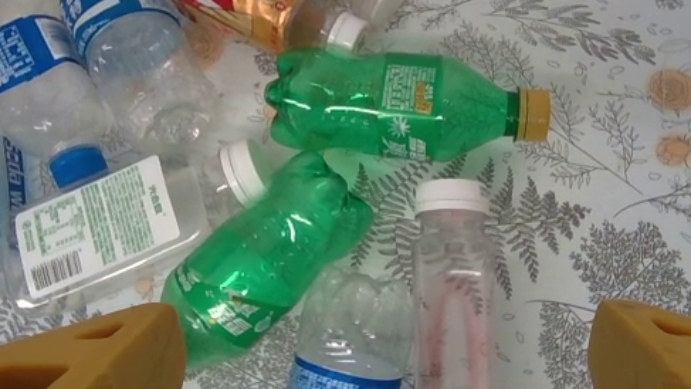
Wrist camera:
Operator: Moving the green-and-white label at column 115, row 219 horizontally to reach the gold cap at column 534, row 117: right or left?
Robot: right
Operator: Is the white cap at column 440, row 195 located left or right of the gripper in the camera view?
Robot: right
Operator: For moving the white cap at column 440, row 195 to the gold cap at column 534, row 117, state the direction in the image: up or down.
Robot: up
